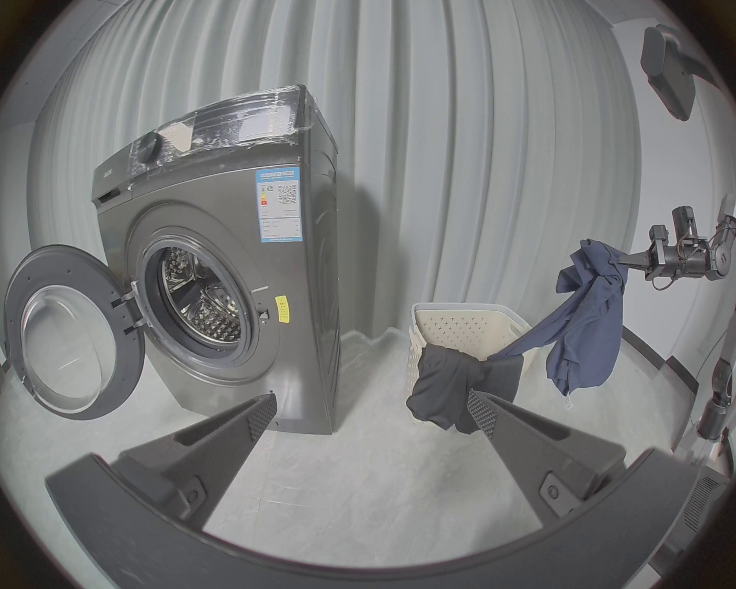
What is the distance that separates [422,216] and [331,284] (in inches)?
20.43

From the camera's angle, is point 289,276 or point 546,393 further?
point 546,393

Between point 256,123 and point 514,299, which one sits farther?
point 514,299

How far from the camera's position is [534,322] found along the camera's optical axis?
1.097 meters

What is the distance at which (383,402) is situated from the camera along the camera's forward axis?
703 millimetres

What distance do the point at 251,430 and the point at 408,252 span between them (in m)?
0.905

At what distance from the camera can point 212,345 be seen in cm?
47.6

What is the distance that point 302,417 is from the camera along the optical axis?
0.505m

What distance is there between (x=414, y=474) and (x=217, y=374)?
61.6 cm

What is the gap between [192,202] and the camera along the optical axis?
25.8 cm

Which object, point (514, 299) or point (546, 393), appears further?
point (514, 299)

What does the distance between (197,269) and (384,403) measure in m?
0.863

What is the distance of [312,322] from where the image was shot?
1.203 feet

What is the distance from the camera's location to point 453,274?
0.924 m

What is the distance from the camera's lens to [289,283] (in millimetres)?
329

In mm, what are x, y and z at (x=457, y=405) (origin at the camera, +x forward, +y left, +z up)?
(439, -221, -274)

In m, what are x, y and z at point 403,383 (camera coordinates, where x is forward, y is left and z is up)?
(0.786, -0.143, -0.366)
